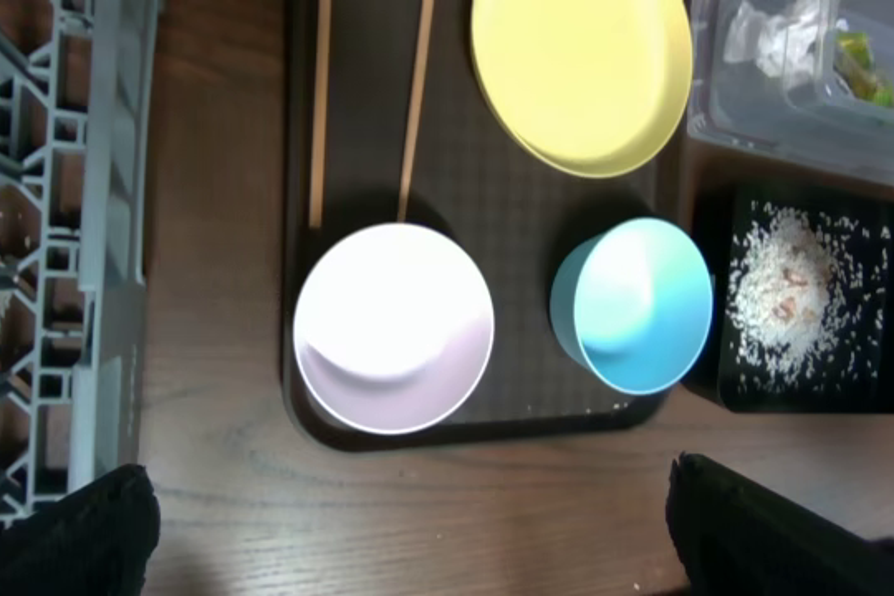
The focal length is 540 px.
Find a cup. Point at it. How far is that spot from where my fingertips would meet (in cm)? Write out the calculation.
Where the fingertips would meet: pixel (397, 489), depth ≈ 9.5 cm
Cup: pixel (633, 282), depth ≈ 40.4 cm
Ahead = object depth − fingertip depth = 40.4 − 9.5 = 30.9 cm
Right of the fingertips ≈ 17.4 cm
Down from the fingertips ≈ -4.6 cm
Distance = √(ahead² + right² + down²) = √(30.9² + 17.4² + (-4.6)²) = 35.8 cm
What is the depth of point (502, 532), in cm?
39.2
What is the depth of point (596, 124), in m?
0.40
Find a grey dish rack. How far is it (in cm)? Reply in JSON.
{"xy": [7, 278], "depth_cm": 26.8}
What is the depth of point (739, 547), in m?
0.08
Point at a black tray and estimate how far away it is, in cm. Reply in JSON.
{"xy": [515, 209], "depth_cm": 38.0}
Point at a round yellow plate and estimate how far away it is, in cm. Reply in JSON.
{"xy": [585, 60], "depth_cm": 39.2}
